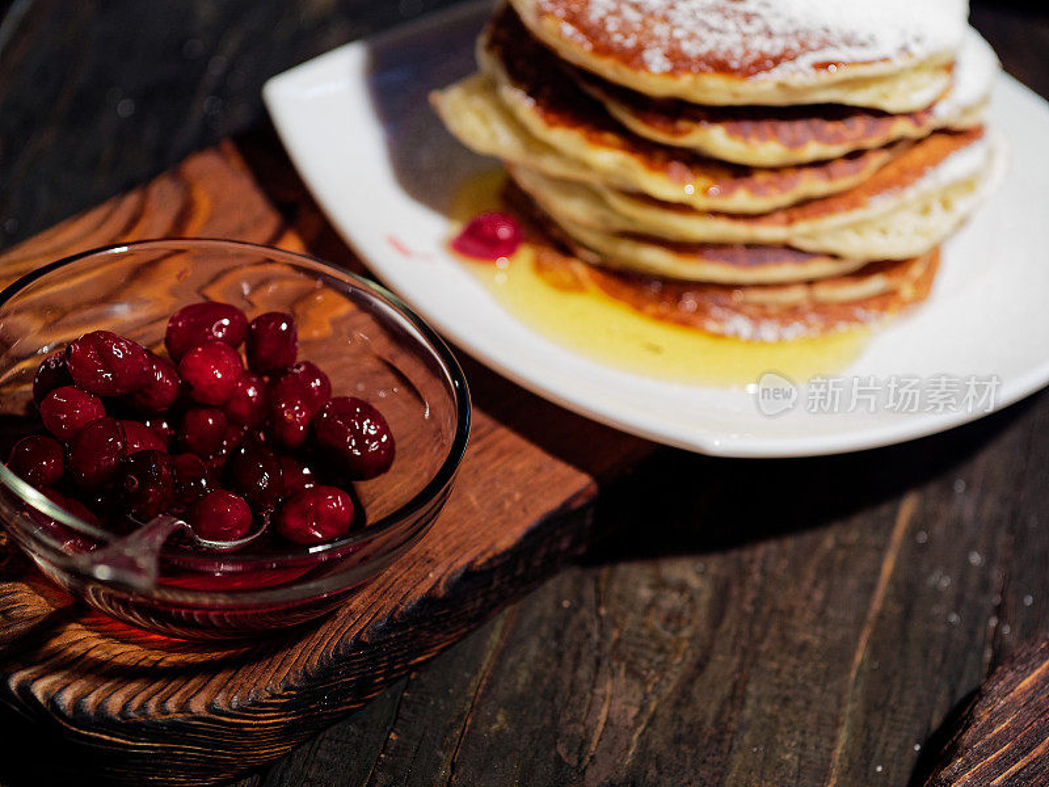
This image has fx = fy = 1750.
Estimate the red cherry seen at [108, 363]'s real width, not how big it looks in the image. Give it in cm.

1.7 cm

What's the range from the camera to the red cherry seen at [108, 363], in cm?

34.2 cm

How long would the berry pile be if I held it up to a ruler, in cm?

7.1 cm

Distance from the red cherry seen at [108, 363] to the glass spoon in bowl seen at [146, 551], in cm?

5.0 cm

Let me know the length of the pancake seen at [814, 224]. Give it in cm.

11.3 cm

